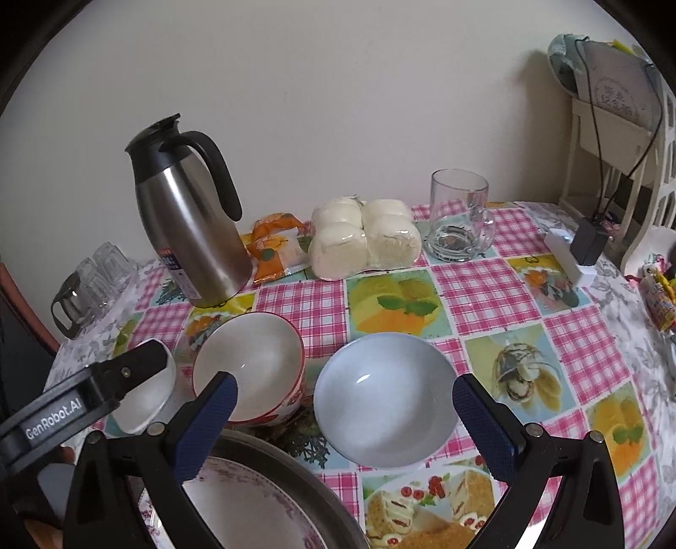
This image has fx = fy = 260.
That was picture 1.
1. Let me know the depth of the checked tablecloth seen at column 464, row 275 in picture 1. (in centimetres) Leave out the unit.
32.5
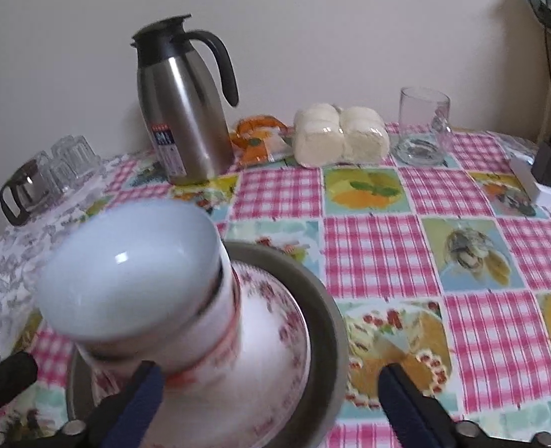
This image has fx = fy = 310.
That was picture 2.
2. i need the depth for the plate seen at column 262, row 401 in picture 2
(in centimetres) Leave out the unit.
19.0
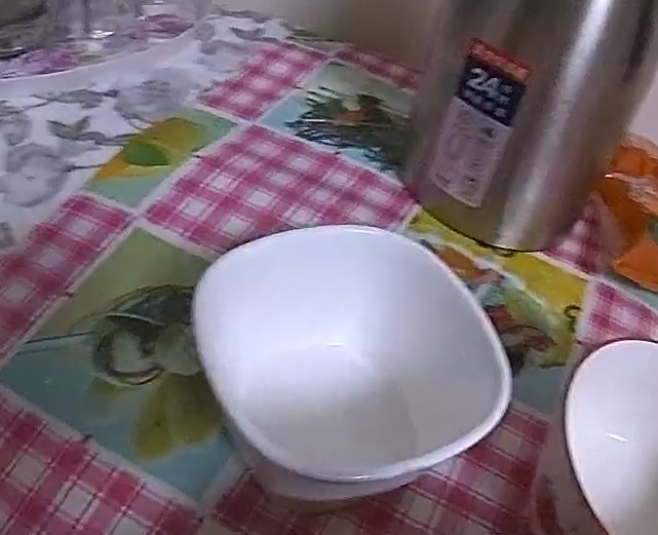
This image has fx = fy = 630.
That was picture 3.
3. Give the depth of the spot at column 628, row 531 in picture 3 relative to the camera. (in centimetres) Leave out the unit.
25.0
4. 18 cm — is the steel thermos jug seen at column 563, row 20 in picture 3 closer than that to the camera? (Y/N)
N
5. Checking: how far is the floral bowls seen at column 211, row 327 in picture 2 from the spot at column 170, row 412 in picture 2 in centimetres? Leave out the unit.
10.2
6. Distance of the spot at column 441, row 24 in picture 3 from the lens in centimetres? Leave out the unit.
33.2
